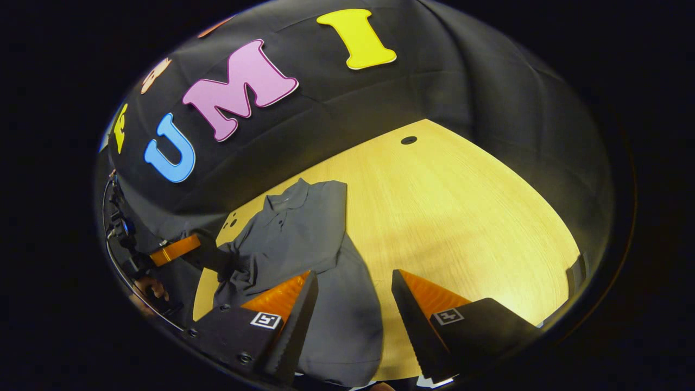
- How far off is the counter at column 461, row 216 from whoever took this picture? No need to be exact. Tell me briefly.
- I'd say 241 millimetres.
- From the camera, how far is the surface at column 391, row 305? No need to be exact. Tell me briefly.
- That's 195 millimetres.
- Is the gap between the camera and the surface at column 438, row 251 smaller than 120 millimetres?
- no
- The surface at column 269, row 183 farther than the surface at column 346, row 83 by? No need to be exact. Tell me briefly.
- My estimate is 283 millimetres.
